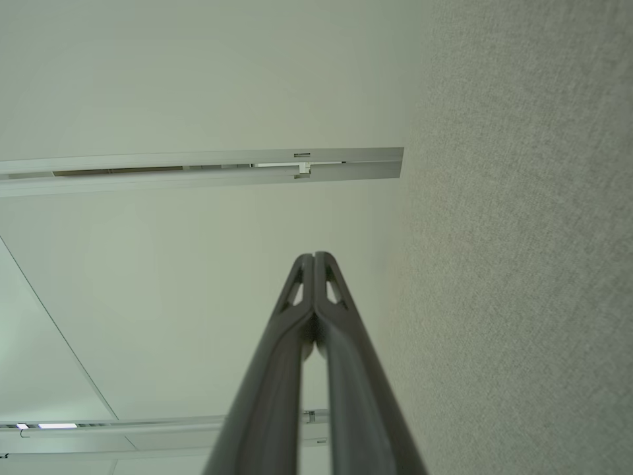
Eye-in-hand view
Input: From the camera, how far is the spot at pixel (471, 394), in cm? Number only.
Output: 25.1
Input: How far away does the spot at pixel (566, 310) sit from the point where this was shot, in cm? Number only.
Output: 16.2
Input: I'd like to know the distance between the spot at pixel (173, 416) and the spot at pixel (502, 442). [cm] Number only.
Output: 141.9
